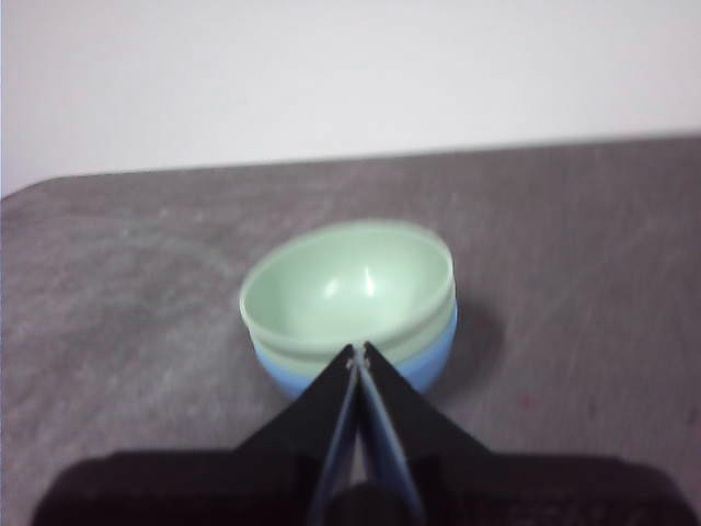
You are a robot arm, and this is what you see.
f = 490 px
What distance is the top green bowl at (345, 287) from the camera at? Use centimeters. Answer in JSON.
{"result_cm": 40.0}
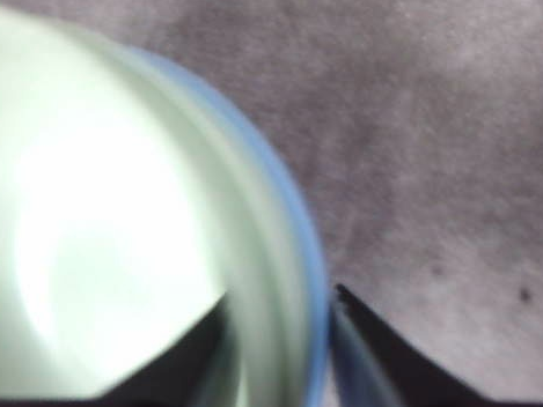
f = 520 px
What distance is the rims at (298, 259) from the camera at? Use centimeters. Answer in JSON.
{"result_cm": 14.2}
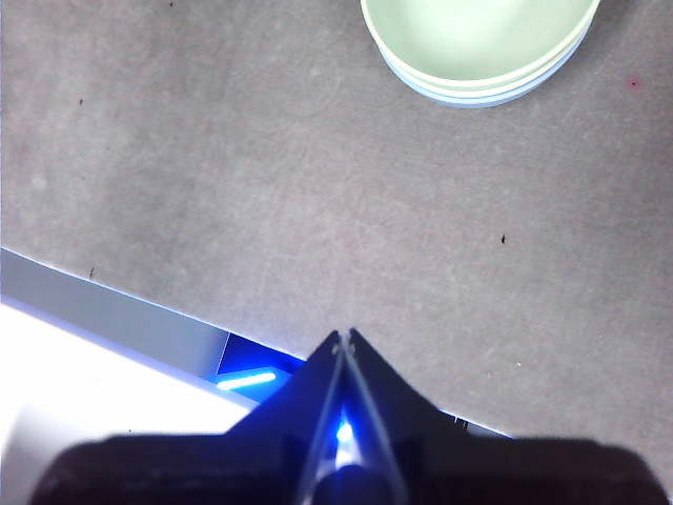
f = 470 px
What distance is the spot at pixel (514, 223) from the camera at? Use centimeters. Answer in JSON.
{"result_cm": 33.4}
